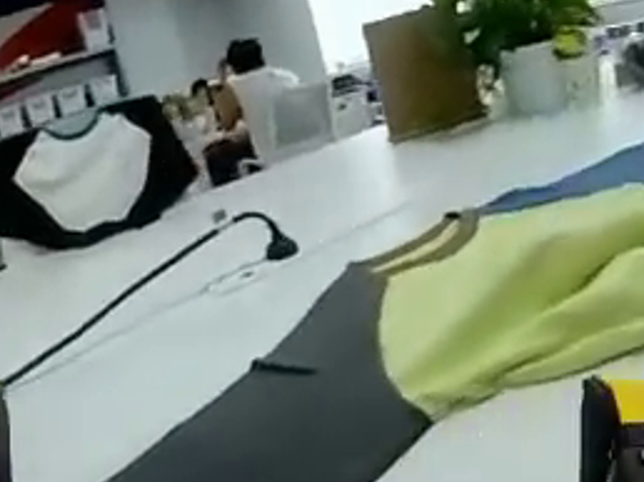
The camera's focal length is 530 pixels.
measured depth of the crumpled yellow garment at (607, 290): 26.1 cm.
measured depth of the spot at (101, 16): 449.8 cm.
measured depth of the spot at (8, 106): 419.1 cm.
measured depth of the spot at (208, 213): 90.2 cm.
measured depth of the spot at (480, 315): 30.8 cm.
